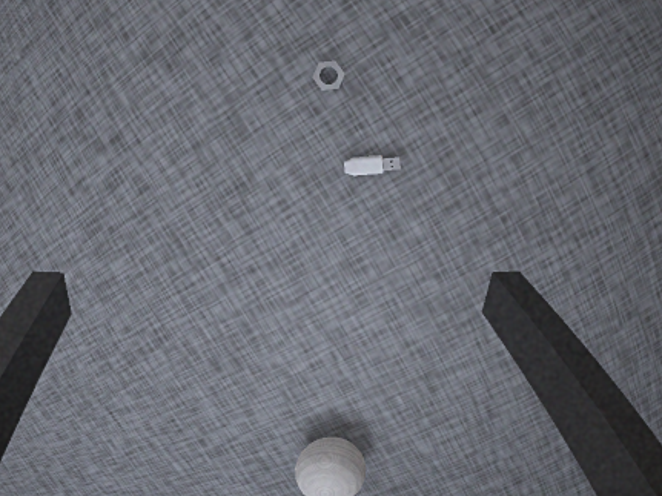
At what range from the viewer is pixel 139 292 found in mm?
384

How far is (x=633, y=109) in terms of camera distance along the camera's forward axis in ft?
0.986

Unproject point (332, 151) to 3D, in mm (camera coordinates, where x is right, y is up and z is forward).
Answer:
(2, 67, 336)

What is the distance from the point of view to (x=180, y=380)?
1.312ft

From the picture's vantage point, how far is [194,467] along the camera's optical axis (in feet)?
1.391

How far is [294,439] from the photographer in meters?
0.399

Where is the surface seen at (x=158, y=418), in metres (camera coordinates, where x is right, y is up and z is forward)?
(-0.154, -0.160, 0.415)

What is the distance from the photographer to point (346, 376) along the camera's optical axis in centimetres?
37.8

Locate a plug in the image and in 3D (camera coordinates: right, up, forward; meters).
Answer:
(370, 165), at (0.027, 0.055, 0.323)

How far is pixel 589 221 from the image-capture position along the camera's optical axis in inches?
12.78

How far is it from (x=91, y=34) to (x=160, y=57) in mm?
69

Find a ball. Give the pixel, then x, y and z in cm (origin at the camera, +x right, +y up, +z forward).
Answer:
(331,470), at (0.5, -16.7, 34.4)

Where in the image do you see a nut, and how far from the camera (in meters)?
[321,69], 0.313 meters

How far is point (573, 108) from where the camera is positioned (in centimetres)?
30.7
